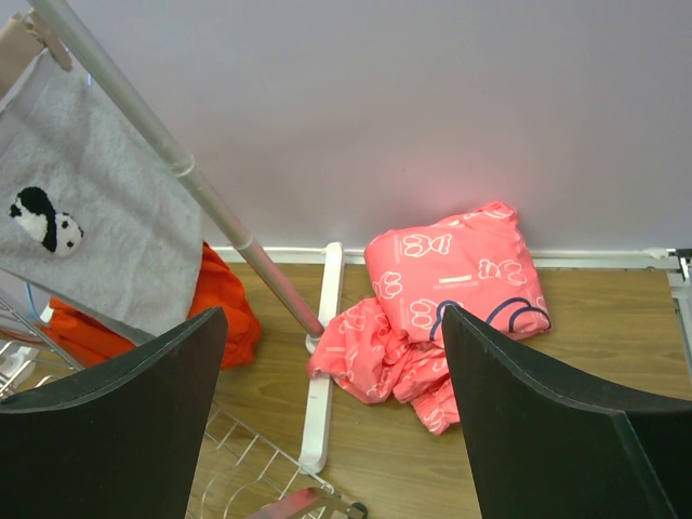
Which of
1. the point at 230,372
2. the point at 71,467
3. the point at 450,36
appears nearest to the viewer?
the point at 71,467

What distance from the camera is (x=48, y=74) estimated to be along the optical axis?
0.413m

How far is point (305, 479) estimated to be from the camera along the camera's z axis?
544 millimetres

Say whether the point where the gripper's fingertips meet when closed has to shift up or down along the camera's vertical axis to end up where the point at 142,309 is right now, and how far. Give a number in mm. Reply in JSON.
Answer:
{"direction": "down", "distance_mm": 29}

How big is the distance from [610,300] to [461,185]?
0.256m

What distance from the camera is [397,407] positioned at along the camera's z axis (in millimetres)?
567

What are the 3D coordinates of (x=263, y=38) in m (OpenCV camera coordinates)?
(-0.099, -0.259, 0.488)

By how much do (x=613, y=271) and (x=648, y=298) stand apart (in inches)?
2.26

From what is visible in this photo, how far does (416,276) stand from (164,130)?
357mm

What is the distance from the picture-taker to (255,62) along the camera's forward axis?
51.4cm

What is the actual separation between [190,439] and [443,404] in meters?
0.434

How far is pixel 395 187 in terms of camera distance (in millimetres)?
628

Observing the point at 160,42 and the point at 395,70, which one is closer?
the point at 395,70

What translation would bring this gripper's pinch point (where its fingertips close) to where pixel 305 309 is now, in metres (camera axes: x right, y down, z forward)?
(-0.052, 0.045, 0.423)

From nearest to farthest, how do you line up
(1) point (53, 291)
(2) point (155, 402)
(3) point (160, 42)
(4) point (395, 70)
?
(2) point (155, 402)
(1) point (53, 291)
(4) point (395, 70)
(3) point (160, 42)

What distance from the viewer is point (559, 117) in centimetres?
48.1

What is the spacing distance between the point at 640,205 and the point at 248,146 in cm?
54.8

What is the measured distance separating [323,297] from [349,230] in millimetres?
125

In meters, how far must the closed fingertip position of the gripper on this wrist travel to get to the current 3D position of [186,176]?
0.295

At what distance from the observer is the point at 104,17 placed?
0.510m

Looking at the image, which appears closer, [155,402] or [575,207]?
[155,402]

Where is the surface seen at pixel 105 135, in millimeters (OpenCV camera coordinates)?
(-269, -139, 465)

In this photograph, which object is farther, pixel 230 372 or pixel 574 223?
pixel 230 372

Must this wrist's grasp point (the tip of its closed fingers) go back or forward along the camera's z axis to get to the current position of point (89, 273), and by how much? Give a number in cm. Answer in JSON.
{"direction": "forward", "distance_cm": 24.3}

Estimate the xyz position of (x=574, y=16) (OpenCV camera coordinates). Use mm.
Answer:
(214, -232, 397)

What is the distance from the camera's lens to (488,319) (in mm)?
536

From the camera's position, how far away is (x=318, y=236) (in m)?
0.764
